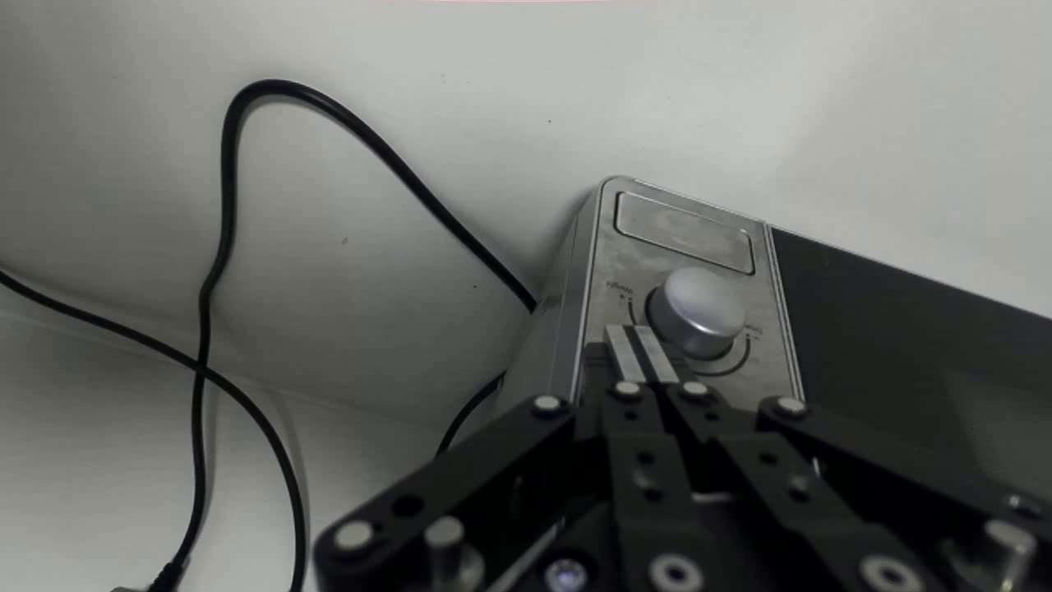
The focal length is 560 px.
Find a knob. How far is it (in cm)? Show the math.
Position in the image: (703, 307)
Endpoints: (659, 286), (734, 338)
Size in pixels = sqrt((734 - 659)^2 + (338 - 286)^2) = 91 px
Actual size: about 3.0 cm
Depth = focal length * actual size / size in pixels = 560 * 3.0 / 91 = 18.5 cm
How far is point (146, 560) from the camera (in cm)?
38.0
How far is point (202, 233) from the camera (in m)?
0.346
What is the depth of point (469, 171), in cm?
27.7
